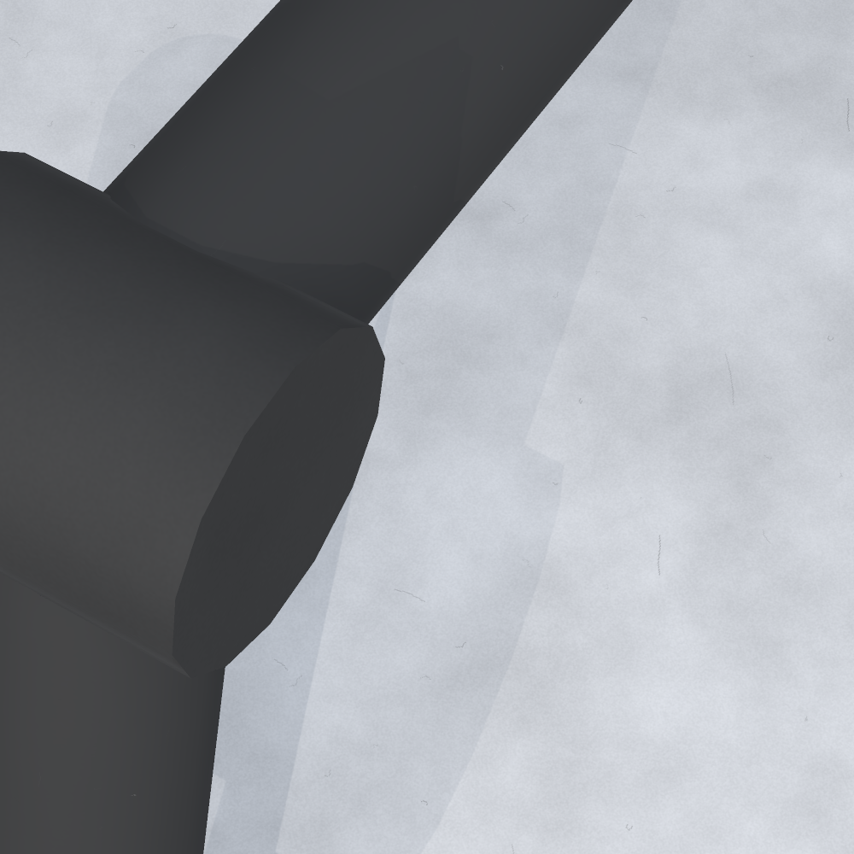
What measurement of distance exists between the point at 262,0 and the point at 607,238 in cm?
16.0

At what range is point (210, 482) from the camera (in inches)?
15.78

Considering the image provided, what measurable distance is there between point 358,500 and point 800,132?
0.21m

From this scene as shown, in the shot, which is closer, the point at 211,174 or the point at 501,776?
the point at 211,174

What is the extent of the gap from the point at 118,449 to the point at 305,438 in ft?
0.11

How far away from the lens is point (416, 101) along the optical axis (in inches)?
17.85

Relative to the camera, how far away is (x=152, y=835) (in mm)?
484

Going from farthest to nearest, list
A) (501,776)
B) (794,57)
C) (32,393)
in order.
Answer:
1. (794,57)
2. (501,776)
3. (32,393)

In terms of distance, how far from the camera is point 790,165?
984 millimetres

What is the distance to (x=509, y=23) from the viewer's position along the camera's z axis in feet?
1.54

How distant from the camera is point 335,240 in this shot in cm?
44.1

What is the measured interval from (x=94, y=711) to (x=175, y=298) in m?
0.08

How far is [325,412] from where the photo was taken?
42.7cm

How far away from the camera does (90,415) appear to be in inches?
16.00

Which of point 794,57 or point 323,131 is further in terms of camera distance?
point 794,57

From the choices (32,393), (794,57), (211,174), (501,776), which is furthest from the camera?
(794,57)

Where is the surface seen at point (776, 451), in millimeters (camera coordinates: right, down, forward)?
(113, 8, 924)

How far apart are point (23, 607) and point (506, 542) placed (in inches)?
18.74

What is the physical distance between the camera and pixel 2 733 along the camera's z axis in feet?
1.52

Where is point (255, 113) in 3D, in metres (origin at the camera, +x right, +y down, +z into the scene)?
(-0.027, -0.049, 0.445)

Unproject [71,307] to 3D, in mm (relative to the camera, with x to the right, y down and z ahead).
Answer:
(-51, -17, 412)

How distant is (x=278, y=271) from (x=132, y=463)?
4.5 centimetres
